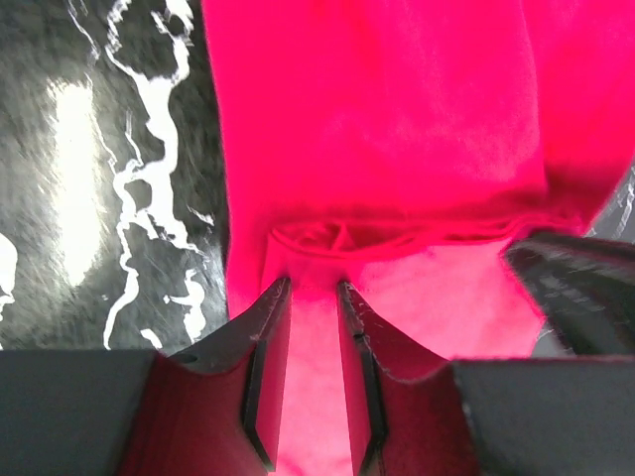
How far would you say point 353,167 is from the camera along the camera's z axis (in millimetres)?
151

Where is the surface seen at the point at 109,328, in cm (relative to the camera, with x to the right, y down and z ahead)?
(-8.9, 3.7, 16.4)

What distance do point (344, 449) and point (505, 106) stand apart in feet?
0.64

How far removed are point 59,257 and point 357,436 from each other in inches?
4.97

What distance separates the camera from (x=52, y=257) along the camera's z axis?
0.472ft

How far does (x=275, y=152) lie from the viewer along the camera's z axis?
0.459 feet

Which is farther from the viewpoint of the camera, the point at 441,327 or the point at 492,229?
the point at 441,327

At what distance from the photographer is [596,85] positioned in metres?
0.17

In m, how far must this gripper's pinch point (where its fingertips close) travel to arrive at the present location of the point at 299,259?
0.01

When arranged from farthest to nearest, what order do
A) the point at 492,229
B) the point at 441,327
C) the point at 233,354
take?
the point at 441,327
the point at 492,229
the point at 233,354

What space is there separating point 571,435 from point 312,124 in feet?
0.41

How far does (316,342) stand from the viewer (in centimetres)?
17.6

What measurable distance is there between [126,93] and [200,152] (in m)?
0.03

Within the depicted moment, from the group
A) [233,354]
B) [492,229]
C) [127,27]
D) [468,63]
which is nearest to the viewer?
[233,354]

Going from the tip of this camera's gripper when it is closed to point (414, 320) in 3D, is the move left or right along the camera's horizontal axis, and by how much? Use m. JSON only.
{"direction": "right", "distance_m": 0.048}

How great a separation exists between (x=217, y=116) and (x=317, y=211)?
51 millimetres

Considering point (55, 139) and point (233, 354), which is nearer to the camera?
point (233, 354)

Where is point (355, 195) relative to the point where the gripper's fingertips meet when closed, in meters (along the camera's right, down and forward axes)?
(0.017, -0.038, 0.008)

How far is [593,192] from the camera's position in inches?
7.41

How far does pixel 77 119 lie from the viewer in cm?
12.6

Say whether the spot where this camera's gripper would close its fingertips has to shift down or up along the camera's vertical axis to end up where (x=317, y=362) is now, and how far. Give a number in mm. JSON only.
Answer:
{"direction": "down", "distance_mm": 38}

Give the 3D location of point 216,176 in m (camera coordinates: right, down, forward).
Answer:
(-0.039, -0.025, 0.147)

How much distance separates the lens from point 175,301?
0.546 feet

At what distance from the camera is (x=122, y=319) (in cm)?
16.4

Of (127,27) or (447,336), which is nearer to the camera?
(127,27)

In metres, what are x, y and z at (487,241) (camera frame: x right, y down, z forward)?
(0.075, 0.000, 0.172)
